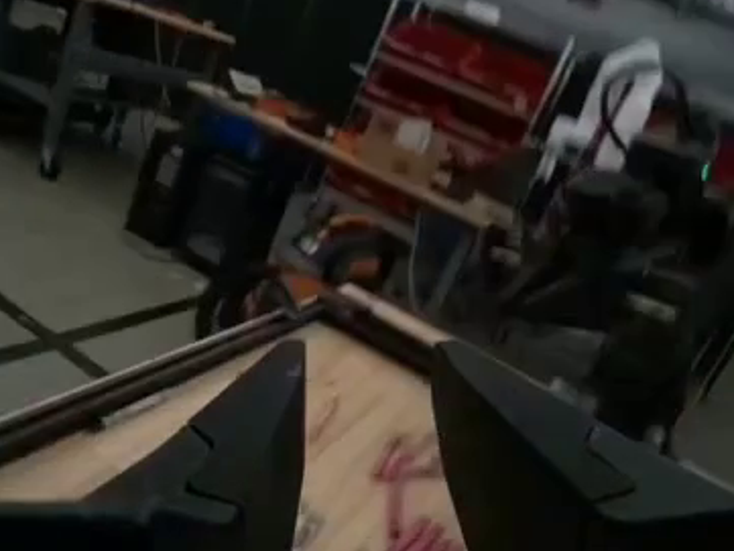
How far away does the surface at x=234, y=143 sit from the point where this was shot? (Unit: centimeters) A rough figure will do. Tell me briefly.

The surface at x=234, y=143 appears at a camera distance of 328 cm.

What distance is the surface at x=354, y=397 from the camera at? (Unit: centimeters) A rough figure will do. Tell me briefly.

The depth of the surface at x=354, y=397 is 69 cm.

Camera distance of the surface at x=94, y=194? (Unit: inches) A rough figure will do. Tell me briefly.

The surface at x=94, y=194 is at a depth of 139 in.

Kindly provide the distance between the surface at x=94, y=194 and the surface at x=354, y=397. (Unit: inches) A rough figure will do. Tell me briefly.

Between the surface at x=94, y=194 and the surface at x=354, y=397, the distance is 128 in.

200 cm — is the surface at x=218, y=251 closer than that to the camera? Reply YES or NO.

NO

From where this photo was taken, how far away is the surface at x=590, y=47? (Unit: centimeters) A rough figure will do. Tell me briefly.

The surface at x=590, y=47 has a depth from the camera of 420 cm.

